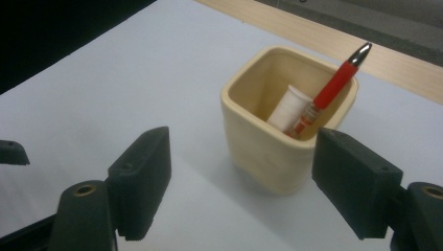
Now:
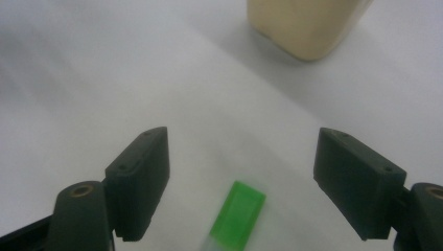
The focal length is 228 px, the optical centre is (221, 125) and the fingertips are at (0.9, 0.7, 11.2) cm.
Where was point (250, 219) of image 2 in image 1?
out of view
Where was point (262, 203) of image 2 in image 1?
out of view
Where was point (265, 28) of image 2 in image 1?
[245, 167]
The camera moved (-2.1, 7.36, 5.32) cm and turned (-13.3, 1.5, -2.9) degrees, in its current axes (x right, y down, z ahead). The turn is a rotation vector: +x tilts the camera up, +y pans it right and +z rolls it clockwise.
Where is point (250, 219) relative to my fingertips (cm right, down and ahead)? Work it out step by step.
Match in image 1: out of view, so can't triangulate
Depth by eye: about 14.6 cm
Right of the camera = (x - centre x) * depth / focal length = (250 - 221) * 14.6 / 228 = 1.9 cm
Down from the camera = (y - centre y) * depth / focal length = (219 - 125) * 14.6 / 228 = 6.0 cm
From the fingertips = (right, down, depth) - fingertips = (1.9, 6.0, 14.6) - (0.9, 0.7, 11.2) = (1.0, 5.3, 3.4) cm
If I closed now, would that point be between the fingertips? no
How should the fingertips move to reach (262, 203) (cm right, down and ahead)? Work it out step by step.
Match in image 1: out of view, so can't triangulate
Depth by eye: about 15.1 cm
Right of the camera = (x - centre x) * depth / focal length = (262 - 221) * 15.1 / 228 = 2.7 cm
Down from the camera = (y - centre y) * depth / focal length = (203 - 125) * 15.1 / 228 = 5.2 cm
From the fingertips = (right, down, depth) - fingertips = (2.7, 5.2, 15.1) - (0.9, 0.7, 11.2) = (1.8, 4.5, 3.9) cm
If I closed now, would that point be between the fingertips? no
